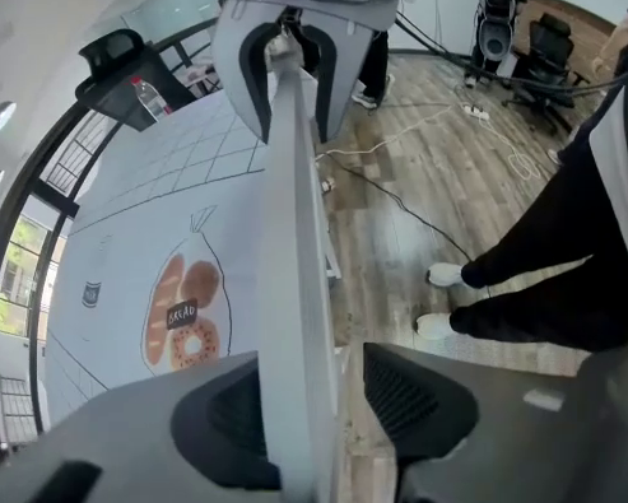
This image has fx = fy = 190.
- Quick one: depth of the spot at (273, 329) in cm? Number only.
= 8.7
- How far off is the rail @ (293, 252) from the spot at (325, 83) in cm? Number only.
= 13.0
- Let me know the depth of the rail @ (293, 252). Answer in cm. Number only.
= 9.9
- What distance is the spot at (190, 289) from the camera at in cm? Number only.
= 18.4
